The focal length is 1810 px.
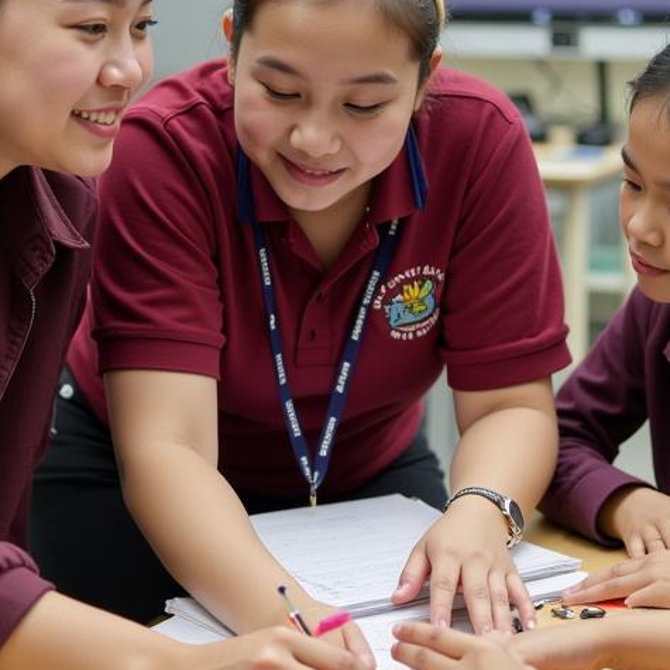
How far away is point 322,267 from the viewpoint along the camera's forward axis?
1868 millimetres

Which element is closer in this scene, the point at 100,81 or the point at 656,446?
the point at 100,81

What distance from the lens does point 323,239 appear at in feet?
6.16

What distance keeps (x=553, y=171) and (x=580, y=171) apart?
3.0 inches

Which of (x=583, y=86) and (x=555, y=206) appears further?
(x=583, y=86)

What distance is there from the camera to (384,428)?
2099 millimetres

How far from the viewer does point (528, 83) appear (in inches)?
212

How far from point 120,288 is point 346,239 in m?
0.26

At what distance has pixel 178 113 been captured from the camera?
5.99 feet

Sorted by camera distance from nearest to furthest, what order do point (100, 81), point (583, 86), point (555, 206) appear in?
point (100, 81)
point (555, 206)
point (583, 86)

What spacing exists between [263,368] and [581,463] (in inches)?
13.6

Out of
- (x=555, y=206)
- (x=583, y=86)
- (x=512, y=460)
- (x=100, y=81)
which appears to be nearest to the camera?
(x=100, y=81)

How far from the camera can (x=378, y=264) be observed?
6.17 feet

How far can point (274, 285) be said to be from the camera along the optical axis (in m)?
1.85

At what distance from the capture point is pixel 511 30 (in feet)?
17.3

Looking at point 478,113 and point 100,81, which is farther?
point 478,113

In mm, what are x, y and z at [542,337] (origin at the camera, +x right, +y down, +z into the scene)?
(220, 3, 1927)

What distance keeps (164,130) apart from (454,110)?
0.31m

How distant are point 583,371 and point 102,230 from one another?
58 cm

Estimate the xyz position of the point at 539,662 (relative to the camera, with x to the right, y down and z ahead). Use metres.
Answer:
(0.15, 0.24, 1.37)

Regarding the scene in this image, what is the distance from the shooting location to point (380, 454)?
212 centimetres

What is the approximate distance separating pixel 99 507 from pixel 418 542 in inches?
21.0

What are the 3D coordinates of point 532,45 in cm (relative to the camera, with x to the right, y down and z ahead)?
(57, -84, 525)
